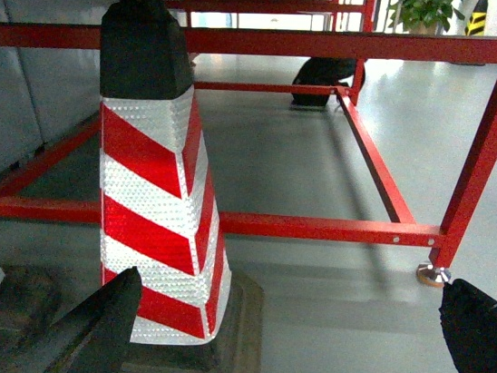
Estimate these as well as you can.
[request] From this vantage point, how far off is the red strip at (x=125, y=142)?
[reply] approximately 18.9 inches
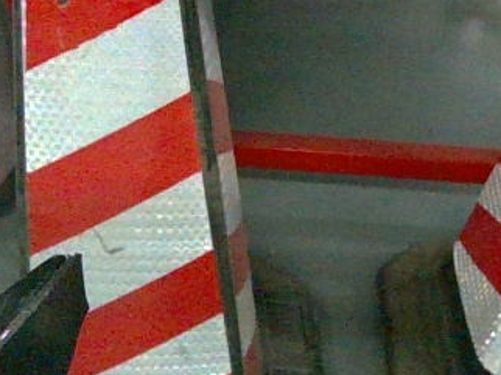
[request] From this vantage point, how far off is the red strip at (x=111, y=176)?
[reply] approximately 17.0 inches
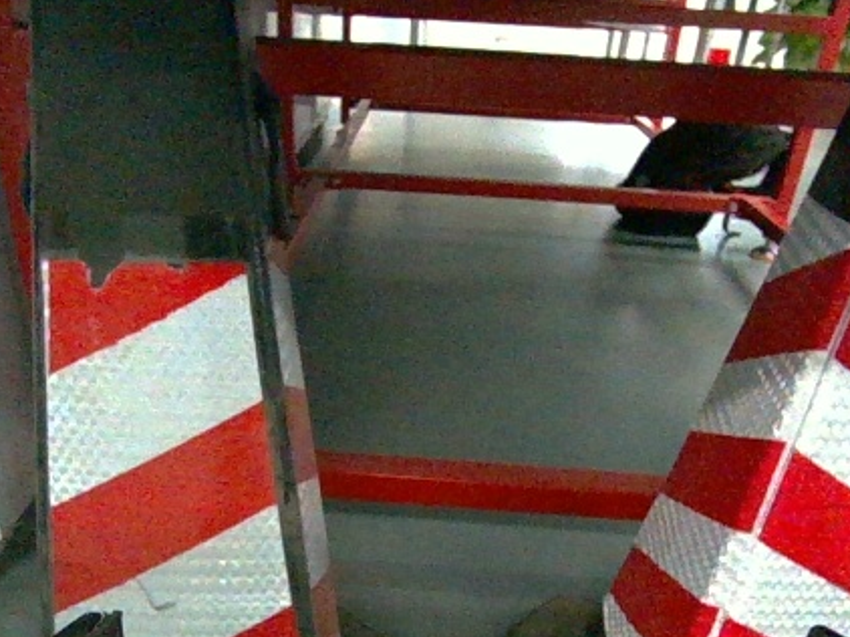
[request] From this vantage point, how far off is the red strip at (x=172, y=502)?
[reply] approximately 17.0 inches
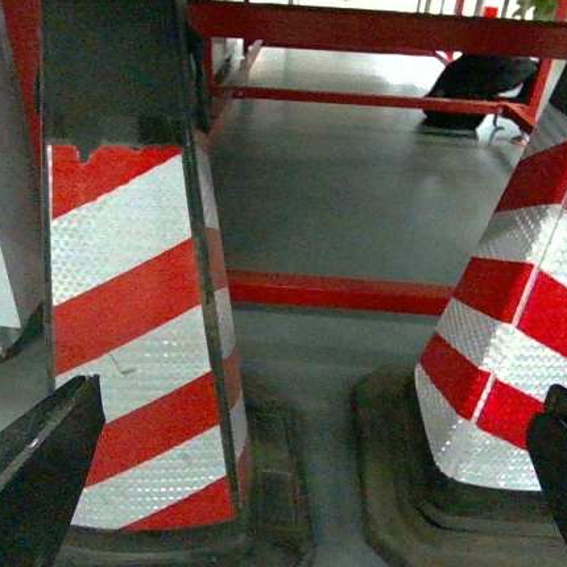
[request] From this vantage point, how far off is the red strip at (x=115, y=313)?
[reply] approximately 17.1 inches
